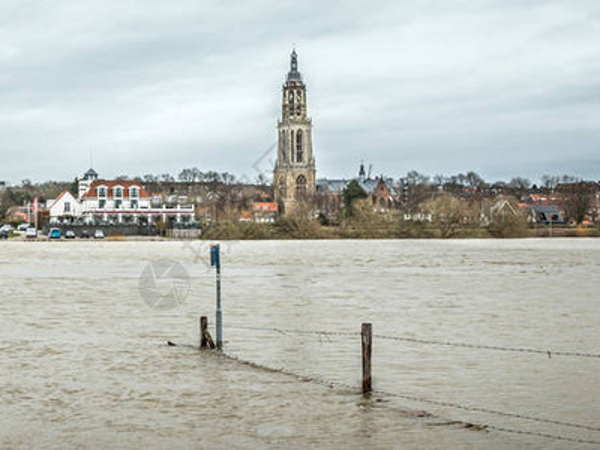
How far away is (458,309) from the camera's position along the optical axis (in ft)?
87.7

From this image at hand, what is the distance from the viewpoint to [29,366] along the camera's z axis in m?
16.6

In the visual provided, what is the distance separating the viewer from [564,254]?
2452 inches

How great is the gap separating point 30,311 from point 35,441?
15.0 metres

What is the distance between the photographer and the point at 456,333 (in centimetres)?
2141

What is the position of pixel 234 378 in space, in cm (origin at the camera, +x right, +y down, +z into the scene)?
(-100, 235, 1541)

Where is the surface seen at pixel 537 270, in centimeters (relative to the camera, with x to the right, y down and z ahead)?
(1029, 199, 4481)

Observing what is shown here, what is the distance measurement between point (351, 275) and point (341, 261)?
36.5 ft

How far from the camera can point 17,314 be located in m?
25.1

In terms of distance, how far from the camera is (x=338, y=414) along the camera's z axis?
12806 mm

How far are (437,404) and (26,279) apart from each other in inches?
1078

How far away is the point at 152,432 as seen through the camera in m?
11.9

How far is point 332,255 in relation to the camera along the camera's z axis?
5943cm

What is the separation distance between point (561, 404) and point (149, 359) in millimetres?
7131

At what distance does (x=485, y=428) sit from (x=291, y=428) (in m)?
2.31

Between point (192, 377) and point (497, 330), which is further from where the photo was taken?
point (497, 330)

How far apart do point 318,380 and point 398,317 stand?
956 cm

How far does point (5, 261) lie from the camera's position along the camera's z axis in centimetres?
5232

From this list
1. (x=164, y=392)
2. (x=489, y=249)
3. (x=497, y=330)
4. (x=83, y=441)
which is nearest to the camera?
(x=83, y=441)

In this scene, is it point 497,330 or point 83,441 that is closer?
point 83,441

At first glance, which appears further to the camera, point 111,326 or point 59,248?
point 59,248

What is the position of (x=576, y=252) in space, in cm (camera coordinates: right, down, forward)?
(1708, 172, 6409)

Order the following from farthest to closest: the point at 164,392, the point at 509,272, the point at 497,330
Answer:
the point at 509,272, the point at 497,330, the point at 164,392
